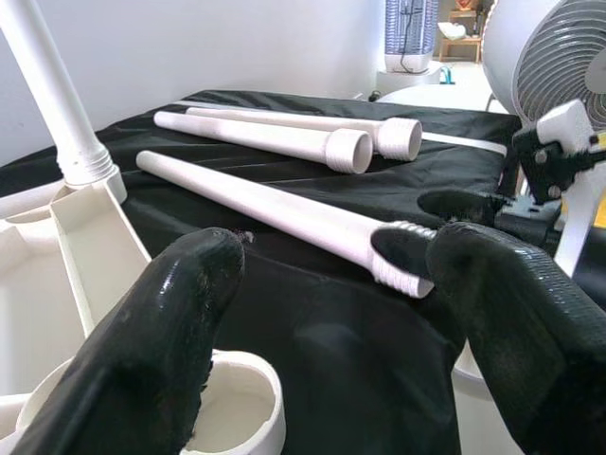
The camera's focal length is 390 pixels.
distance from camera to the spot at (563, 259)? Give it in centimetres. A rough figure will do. 21
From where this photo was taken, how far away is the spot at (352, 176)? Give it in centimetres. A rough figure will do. 41
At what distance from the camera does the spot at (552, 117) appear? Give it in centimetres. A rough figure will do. 20
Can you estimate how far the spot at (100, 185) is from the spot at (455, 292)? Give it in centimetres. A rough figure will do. 36
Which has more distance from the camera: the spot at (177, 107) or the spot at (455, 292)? spot at (177, 107)
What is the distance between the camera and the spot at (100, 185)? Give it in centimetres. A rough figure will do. 36
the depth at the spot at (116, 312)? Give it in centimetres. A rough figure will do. 6
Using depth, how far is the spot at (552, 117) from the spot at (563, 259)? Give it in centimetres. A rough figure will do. 8
